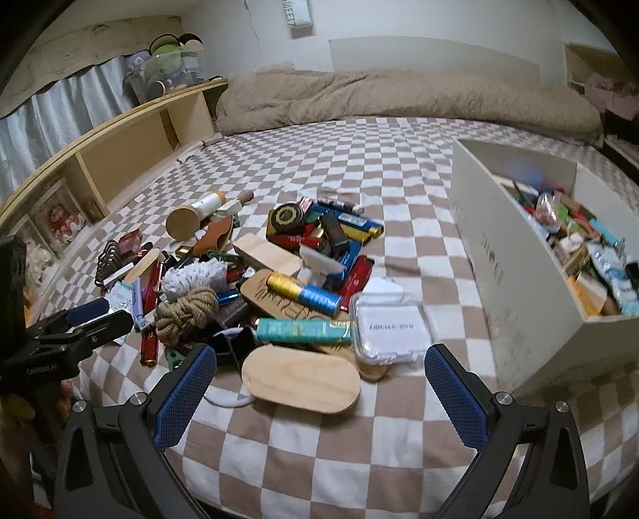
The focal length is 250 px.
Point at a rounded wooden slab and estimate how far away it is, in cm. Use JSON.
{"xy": [300, 384], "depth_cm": 16.5}
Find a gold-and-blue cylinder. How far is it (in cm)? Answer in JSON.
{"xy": [304, 294], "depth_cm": 23.0}
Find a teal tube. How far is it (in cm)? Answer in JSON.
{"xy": [302, 330], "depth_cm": 20.5}
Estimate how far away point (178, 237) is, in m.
0.401
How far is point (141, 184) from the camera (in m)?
0.678
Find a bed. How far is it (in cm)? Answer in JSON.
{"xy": [360, 168], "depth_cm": 48.9}
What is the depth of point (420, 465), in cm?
12.3
